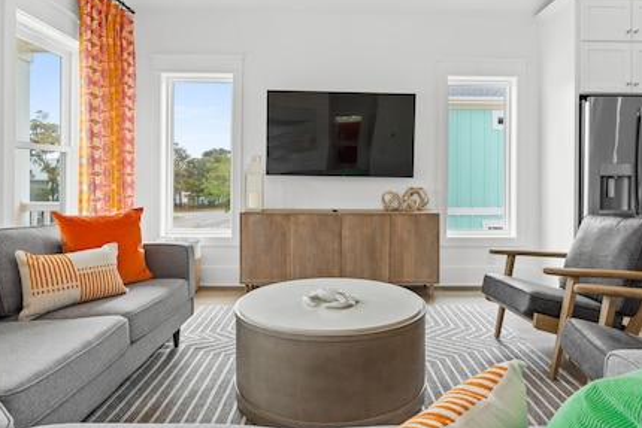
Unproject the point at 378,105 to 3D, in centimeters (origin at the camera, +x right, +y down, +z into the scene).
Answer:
(55, -104, 420)

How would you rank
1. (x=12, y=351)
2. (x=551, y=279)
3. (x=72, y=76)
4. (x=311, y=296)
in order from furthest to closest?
(x=551, y=279) → (x=72, y=76) → (x=311, y=296) → (x=12, y=351)

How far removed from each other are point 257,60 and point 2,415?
11.8 ft

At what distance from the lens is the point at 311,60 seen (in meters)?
4.25

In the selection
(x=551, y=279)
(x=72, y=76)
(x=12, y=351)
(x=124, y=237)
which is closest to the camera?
(x=12, y=351)

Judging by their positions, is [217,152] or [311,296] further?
[217,152]

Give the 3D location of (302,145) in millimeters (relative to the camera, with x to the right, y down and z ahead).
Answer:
(-168, -657, 4258)

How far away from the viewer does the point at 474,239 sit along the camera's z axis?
4374mm

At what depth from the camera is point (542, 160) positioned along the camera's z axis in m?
4.22

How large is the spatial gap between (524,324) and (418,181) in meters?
1.61

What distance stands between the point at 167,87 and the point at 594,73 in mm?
3857

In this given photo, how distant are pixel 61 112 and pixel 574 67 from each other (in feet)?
13.5

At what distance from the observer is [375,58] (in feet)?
13.9

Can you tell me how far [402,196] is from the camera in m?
4.34

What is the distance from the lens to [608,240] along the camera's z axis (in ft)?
8.49

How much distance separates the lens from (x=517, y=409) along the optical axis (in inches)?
26.9

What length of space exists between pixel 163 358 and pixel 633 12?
14.4ft

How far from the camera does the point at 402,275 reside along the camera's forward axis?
3.99m

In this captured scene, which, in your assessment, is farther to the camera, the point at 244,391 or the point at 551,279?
the point at 551,279

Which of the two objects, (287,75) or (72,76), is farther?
(287,75)

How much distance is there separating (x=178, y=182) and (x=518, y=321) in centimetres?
328

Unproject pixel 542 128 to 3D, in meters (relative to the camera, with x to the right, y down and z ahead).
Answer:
(2.12, -0.82, 4.20)

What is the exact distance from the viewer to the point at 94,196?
348cm
